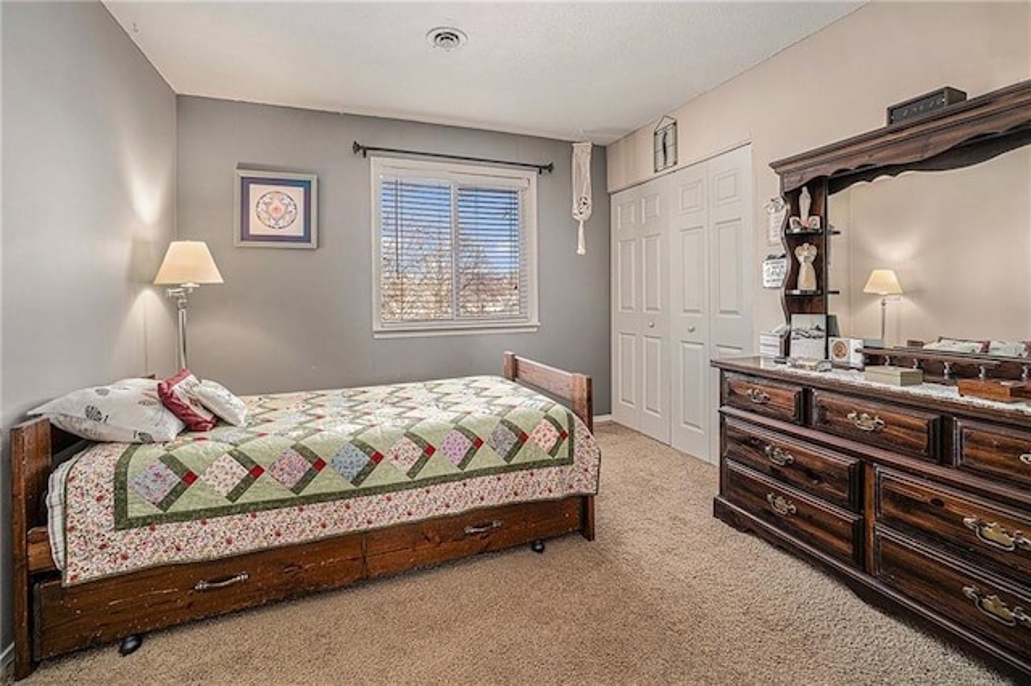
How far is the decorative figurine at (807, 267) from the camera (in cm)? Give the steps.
Edges: (806, 242), (806, 291)
Actual span ~ 25.3 cm
Apparent span = 291 - 242 = 49 px
Focal length ~ 520 px
Distance = focal length * actual span / apparent span = 520 * 25.3 / 49 = 268.5 cm
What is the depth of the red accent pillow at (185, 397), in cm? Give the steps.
Edges: (174, 374), (203, 431)
Actual span ~ 26.5 cm
Apparent span = sqrt((203 - 174)**2 + (431 - 374)**2) = 64 px
Distance = focal length * actual span / apparent span = 520 * 26.5 / 64 = 215.3 cm
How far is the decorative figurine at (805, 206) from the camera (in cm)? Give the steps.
Edges: (804, 186), (804, 225)
Actual span ~ 20.1 cm
Apparent span = 225 - 186 = 39 px
Distance = focal length * actual span / apparent span = 520 * 20.1 / 39 = 268.0 cm
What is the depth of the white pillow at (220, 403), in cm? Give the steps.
Edges: (194, 385), (246, 424)
Actual span ~ 28.4 cm
Apparent span = sqrt((246 - 194)**2 + (424 - 385)**2) = 65 px
Distance = focal length * actual span / apparent span = 520 * 28.4 / 65 = 227.2 cm
